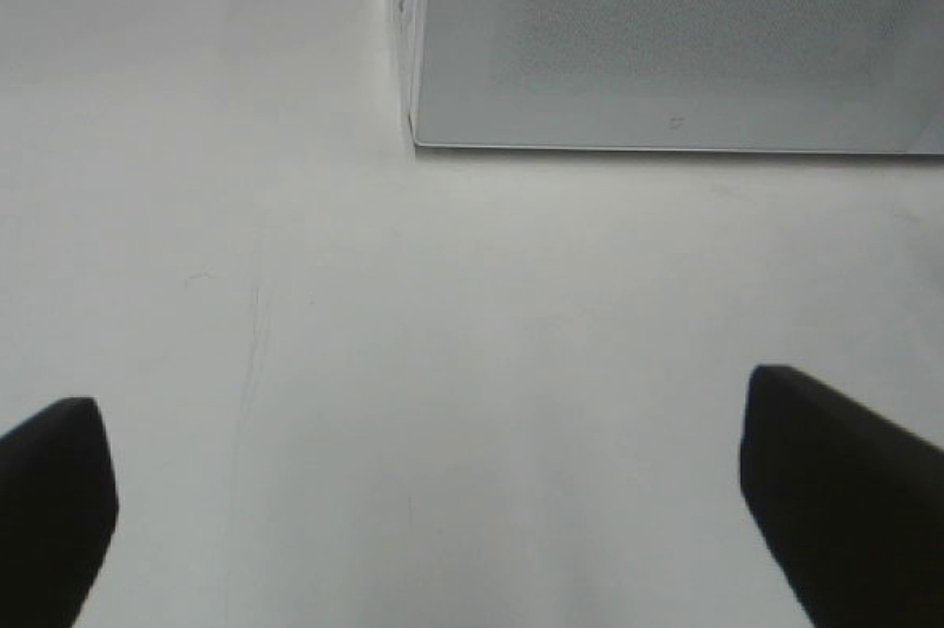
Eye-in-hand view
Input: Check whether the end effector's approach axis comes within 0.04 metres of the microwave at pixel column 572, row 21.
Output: No.
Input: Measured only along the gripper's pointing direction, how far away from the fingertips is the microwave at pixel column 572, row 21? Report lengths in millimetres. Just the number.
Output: 370
